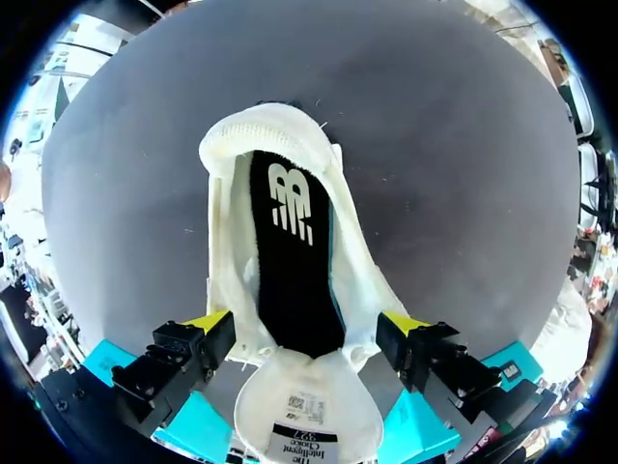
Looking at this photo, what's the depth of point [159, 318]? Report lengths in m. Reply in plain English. 0.239 m, roughly.
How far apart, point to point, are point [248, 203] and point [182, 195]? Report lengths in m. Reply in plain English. About 0.096 m, straight-line.
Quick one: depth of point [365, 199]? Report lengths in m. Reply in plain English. Close to 0.179 m.
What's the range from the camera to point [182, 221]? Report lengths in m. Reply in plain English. It's 0.193 m away.
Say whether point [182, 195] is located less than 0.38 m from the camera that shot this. yes
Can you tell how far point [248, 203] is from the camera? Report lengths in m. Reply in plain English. 0.149 m.
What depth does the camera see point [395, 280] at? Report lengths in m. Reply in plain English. It's roughly 0.201 m from the lens.
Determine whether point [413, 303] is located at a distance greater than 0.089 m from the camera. yes
